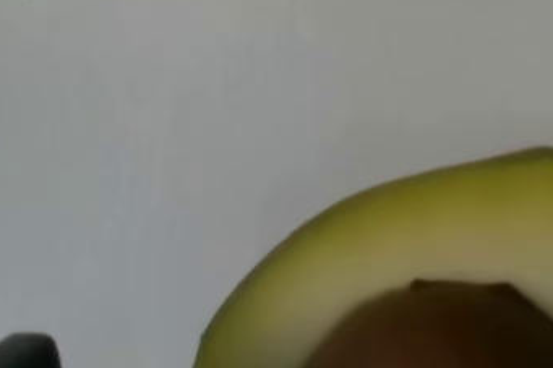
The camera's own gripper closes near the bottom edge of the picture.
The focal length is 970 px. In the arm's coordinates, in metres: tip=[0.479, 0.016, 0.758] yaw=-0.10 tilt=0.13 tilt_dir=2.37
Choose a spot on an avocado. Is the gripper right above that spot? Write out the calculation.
Avocado: pixel (540, 274)
Where the gripper would land: (445, 362)
Offset right in the picture ≈ 0.012 m
Offset up in the picture ≈ 0.005 m
Picture right, in the arm's axes = (cos(yaw), sin(yaw)) = (cos(-0.10), sin(-0.10)) = (0.995, -0.100)
Picture up, in the arm's axes = (-sin(yaw), cos(yaw)) = (0.100, 0.995)
Move = offset right × picture right + offset up × picture up = 0.012 × (0.995, -0.100) + 0.005 × (0.100, 0.995) = (0.012, 0.004) m
Goal = tip + move = (0.479, 0.016) + (0.012, 0.004) = (0.491, 0.020) m
Length of the move = √(0.012² + 0.004²) = 0.013 m
Lined up (within 0.02 m)? 0.013 < 0.02, so yes
